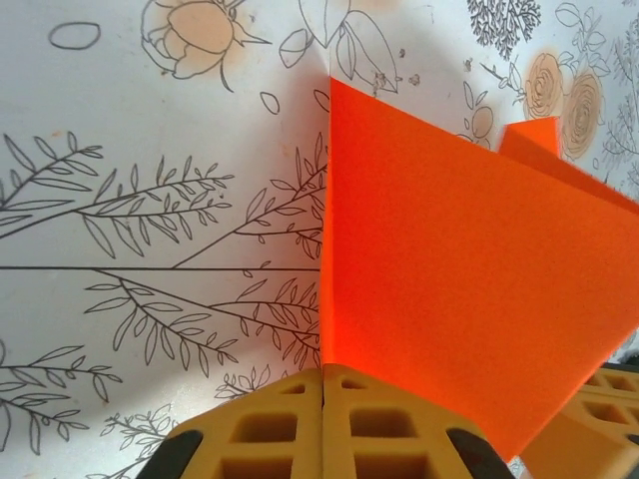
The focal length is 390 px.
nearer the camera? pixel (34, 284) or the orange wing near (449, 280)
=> pixel (34, 284)
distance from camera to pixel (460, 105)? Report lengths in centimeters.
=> 13
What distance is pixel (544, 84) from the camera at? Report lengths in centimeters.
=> 16
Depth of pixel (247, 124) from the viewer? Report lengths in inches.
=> 4
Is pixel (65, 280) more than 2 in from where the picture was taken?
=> Yes.
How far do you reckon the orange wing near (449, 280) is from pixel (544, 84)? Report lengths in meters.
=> 0.11
